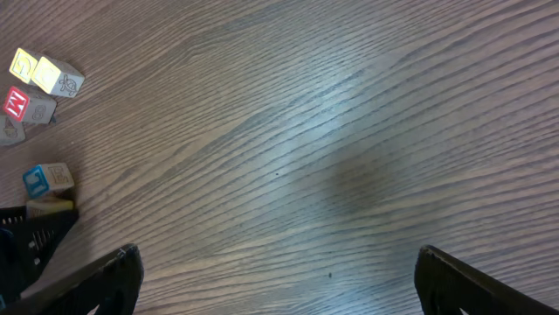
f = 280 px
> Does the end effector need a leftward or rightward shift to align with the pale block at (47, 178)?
left
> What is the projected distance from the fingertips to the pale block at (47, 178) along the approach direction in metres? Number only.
0.196
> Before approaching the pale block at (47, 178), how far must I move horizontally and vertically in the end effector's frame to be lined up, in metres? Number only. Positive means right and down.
[-0.253, 0.079]
